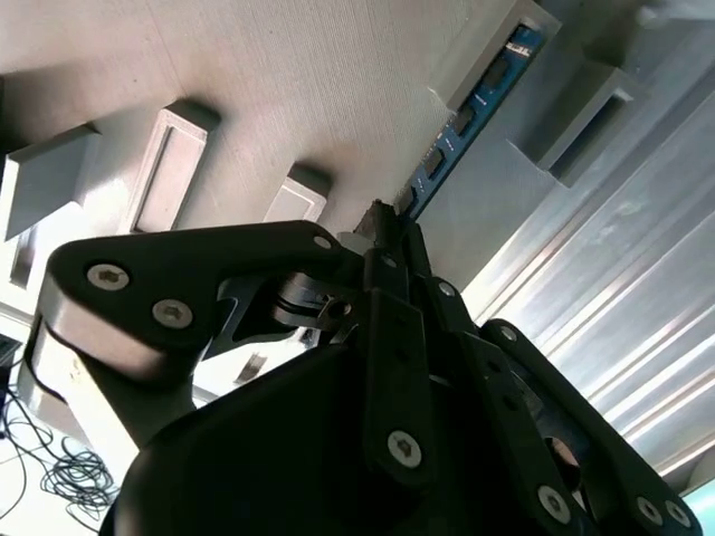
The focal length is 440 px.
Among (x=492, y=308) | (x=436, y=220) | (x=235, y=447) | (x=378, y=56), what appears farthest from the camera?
(x=492, y=308)

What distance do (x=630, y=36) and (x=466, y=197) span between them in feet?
0.241

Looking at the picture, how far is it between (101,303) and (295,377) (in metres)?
0.034

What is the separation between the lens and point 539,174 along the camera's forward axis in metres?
0.166

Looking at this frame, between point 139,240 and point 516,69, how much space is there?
10.9 cm

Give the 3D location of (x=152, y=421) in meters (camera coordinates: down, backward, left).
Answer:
(0.025, -0.069, 0.032)

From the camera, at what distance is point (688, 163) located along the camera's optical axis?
0.167m

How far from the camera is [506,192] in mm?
170

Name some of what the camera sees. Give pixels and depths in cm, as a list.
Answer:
- grey fixture block (487, 47): 12.4 cm

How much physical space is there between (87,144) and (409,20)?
0.409ft

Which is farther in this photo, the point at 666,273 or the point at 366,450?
the point at 666,273

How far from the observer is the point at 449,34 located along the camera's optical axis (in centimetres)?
14.3

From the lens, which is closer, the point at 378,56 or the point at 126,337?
the point at 126,337

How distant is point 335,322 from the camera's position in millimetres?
112

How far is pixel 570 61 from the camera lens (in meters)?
0.146

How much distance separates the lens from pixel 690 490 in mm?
230

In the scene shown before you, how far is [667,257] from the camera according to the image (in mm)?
188

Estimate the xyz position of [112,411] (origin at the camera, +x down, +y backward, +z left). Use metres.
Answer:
(0.023, -0.067, 0.038)
